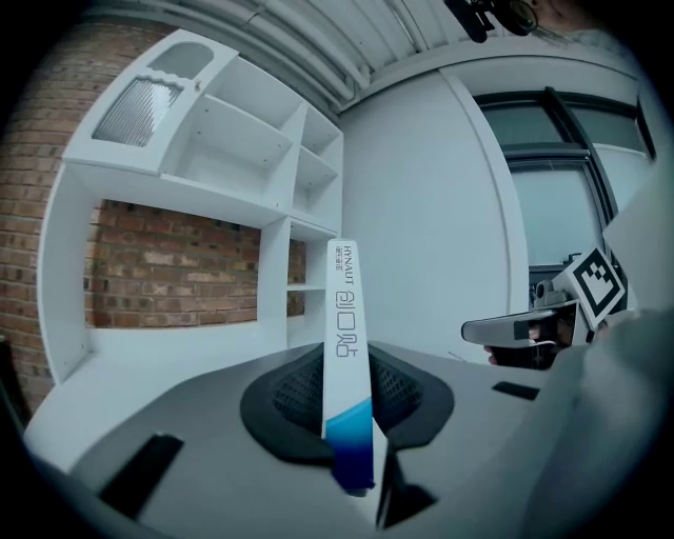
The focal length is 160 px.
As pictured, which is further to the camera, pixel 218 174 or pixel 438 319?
pixel 438 319

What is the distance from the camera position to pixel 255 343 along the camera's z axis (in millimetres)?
564

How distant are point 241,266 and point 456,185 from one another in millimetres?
1183

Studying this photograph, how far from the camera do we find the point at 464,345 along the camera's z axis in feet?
2.02

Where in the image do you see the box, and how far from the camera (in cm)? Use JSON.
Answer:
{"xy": [342, 316], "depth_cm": 9.6}

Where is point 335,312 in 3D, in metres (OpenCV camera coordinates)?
(-0.001, 0.028, 0.097)

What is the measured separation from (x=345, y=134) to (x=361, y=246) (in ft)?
3.71

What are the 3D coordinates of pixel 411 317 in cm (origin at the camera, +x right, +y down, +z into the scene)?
(41.2, 28.2, 82.2)

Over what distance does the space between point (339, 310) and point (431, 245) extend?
86.3 centimetres

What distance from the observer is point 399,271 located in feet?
2.91

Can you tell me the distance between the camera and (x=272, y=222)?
1.982ft

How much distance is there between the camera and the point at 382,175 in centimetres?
98.6

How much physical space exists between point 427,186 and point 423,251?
0.39 metres

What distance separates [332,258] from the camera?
0.11 m

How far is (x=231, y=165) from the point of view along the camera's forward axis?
0.55 m

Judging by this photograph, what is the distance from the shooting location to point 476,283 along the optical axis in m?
0.62

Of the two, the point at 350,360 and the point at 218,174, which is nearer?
the point at 350,360

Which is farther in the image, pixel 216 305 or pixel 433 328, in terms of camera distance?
pixel 433 328
